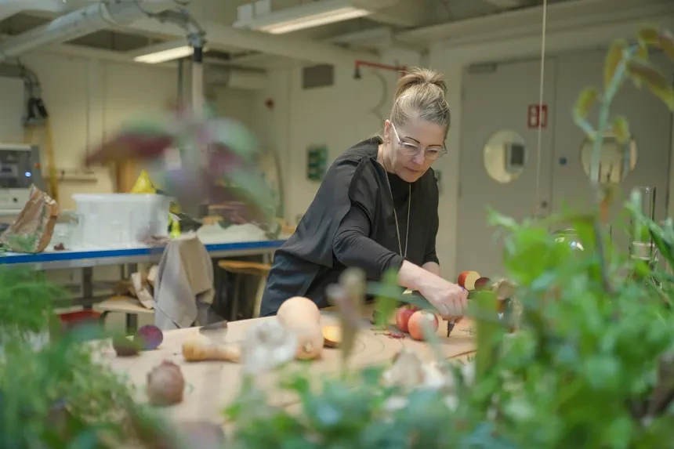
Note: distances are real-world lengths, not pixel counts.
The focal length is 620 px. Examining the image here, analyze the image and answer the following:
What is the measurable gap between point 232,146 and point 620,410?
37 centimetres

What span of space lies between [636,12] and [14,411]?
4.32m

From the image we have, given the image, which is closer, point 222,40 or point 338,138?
point 222,40

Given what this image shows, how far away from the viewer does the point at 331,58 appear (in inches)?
212

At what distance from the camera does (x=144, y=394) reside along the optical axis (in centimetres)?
69

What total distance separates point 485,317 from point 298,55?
487 centimetres

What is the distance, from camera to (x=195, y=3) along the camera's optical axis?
3684 mm

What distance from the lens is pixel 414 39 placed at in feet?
16.8

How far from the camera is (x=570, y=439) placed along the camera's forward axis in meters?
0.47

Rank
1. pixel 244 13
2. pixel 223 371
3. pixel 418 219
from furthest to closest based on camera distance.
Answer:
pixel 244 13 → pixel 418 219 → pixel 223 371

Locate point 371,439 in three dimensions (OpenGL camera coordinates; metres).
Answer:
(0.02, -0.15, -0.44)

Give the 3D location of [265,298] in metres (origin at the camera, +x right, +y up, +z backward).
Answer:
(-0.20, -0.20, -1.70)

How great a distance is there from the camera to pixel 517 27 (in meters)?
4.51

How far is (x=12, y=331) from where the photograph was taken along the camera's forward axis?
69 centimetres

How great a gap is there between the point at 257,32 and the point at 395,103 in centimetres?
360

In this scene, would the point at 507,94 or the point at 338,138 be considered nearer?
the point at 507,94

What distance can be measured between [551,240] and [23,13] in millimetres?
5636

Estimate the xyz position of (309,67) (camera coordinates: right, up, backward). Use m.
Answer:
(-0.28, 1.61, -6.37)

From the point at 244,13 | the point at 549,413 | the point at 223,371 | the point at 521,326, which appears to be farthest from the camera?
the point at 244,13

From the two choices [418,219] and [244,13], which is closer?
[418,219]

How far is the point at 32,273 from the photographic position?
0.79 meters

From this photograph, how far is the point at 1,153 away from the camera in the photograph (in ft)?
13.9

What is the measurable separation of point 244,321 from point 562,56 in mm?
3666
